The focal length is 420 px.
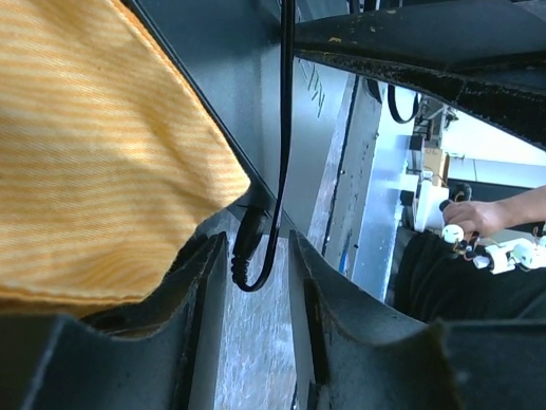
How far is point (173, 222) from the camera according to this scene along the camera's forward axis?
3.92 inches

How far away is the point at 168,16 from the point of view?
0.232 feet

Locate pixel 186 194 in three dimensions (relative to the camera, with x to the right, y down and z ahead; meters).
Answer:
(-0.021, -0.002, 0.098)

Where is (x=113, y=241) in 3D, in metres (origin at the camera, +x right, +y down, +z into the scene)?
(-0.035, 0.008, 0.091)

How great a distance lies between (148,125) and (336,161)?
23.6 centimetres

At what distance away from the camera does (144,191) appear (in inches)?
3.60

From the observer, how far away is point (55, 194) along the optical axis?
74 mm

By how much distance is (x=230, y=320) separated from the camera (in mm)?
177

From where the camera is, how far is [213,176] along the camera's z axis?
0.317 ft

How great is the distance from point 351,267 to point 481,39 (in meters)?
0.319

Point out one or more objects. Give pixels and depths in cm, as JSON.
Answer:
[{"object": "plug", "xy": [245, 240], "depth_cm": 13.9}]

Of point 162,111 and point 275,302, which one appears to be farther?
point 275,302

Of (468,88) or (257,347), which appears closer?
(468,88)

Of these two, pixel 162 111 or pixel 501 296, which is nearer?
pixel 162 111

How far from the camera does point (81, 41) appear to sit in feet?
0.212

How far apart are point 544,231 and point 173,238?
2.937ft

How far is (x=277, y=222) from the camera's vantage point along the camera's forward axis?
0.136 meters

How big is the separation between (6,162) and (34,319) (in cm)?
4.3
